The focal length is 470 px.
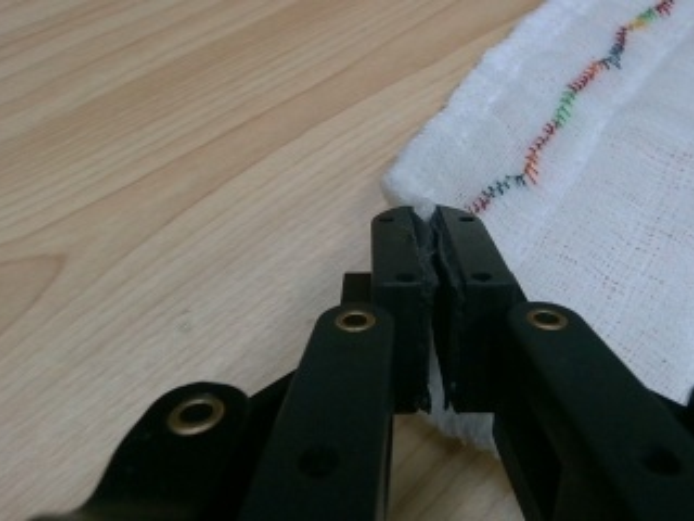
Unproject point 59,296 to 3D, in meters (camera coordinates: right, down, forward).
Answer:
(-0.064, 0.008, 0.111)

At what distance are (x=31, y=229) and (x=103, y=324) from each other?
0.033 m

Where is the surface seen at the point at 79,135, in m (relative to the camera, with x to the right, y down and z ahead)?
(-0.071, -0.033, 0.131)

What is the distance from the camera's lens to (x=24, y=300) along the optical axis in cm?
11.1

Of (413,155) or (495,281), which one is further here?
(413,155)

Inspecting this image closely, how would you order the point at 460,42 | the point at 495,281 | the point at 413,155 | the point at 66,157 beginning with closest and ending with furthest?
1. the point at 495,281
2. the point at 413,155
3. the point at 66,157
4. the point at 460,42

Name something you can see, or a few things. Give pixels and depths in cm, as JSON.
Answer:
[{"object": "cloth", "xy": [690, 185], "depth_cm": 12.2}]

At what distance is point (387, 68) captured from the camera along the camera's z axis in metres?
0.143

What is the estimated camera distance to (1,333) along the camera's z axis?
0.353ft

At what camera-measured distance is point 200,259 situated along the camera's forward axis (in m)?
0.115

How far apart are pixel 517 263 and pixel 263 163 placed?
0.070 meters

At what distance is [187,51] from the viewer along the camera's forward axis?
0.146 meters

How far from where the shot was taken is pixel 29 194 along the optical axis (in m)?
0.123

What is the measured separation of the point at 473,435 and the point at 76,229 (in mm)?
103

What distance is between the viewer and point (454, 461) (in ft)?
0.303

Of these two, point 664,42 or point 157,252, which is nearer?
point 157,252

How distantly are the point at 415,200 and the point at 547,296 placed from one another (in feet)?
0.115

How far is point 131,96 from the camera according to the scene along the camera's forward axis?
13.8 centimetres
